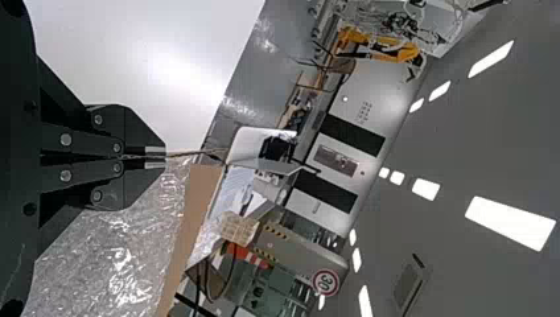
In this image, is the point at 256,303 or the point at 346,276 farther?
the point at 256,303

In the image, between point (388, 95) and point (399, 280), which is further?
point (388, 95)

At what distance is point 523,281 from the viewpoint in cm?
213.2

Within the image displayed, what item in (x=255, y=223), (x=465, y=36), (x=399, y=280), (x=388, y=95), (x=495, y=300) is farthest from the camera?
(x=388, y=95)

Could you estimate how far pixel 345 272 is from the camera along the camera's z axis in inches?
304.79

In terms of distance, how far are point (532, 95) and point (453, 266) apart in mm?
2094

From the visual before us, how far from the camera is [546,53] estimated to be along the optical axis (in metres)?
3.311

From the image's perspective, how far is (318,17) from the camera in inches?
158.43

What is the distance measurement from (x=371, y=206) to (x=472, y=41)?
501.7 centimetres

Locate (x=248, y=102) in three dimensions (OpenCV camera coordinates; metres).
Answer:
(-0.340, -0.598, 3.101)

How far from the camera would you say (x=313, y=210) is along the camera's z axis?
1087.2 cm

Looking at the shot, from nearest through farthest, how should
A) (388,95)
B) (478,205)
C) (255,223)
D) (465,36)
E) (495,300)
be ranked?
(255,223) → (495,300) → (478,205) → (465,36) → (388,95)

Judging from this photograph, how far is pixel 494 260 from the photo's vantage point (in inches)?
99.71

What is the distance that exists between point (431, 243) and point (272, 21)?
11.359ft

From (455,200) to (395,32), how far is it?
2.334m

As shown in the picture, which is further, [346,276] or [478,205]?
[346,276]

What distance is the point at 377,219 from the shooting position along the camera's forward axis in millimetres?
7344

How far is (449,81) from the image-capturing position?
665.9 centimetres

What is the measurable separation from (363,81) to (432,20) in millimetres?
4836

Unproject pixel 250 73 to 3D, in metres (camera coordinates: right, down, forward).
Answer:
(-0.298, -0.836, 2.836)

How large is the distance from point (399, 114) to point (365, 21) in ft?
20.032

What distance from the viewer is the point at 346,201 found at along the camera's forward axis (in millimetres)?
10602

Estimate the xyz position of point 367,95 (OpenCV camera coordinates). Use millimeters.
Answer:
(3197, -2259, 10438)
